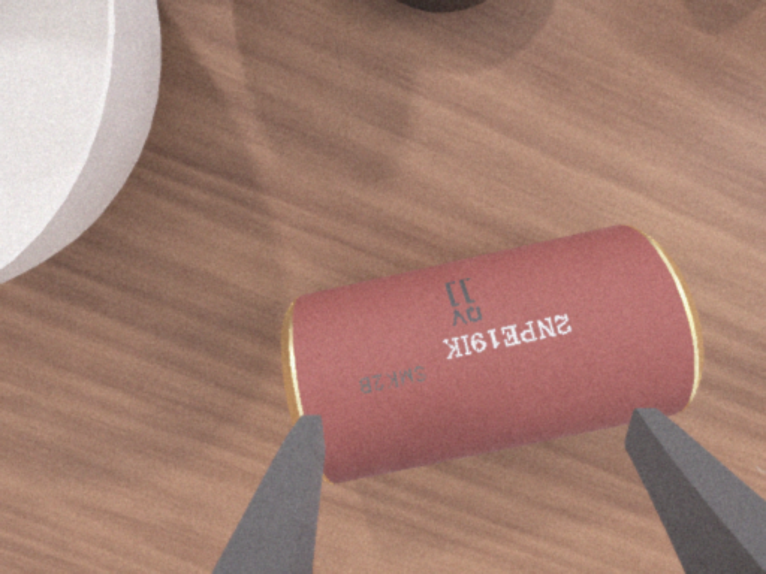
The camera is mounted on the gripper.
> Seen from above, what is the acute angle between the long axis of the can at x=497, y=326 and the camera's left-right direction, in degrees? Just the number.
13
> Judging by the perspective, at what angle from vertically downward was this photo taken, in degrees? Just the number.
12
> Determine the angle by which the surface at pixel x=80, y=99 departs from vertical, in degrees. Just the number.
90
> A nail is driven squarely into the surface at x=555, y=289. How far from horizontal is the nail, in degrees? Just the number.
46
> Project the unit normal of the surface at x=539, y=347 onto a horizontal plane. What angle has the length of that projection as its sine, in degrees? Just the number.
18
